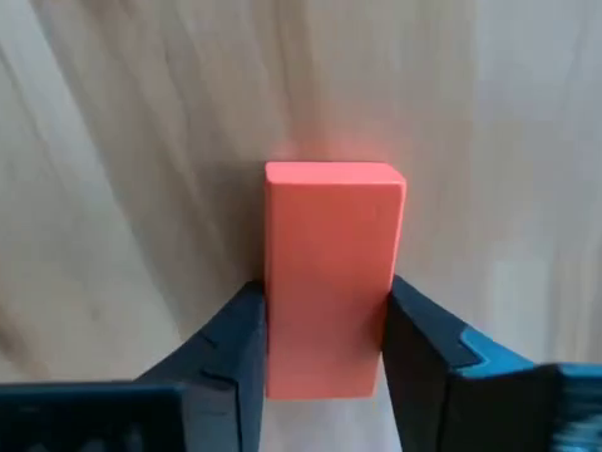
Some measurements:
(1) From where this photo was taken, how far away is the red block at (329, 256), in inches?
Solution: It's 3.5 inches away.
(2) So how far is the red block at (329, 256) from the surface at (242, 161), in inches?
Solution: Looks like 1.2 inches.
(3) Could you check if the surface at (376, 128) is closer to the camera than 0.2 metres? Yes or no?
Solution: Yes.
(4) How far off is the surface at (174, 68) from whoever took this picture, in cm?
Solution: Around 8.8 centimetres.
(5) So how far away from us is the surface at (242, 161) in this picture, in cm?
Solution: It's roughly 9.8 centimetres from the lens.
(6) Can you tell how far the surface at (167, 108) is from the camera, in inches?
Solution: It's about 3.6 inches away.
